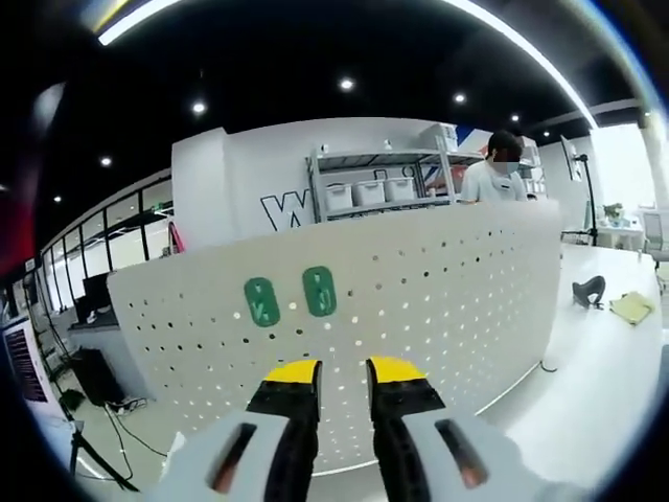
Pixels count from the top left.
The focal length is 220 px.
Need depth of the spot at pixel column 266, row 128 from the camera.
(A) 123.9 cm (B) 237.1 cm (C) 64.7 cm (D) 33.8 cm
(B) 237.1 cm
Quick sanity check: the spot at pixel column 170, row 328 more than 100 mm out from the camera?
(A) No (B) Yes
(B) Yes
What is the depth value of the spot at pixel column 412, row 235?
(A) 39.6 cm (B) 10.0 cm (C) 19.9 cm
(C) 19.9 cm
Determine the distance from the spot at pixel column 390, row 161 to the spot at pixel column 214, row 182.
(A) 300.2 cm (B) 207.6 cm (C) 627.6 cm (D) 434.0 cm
(B) 207.6 cm
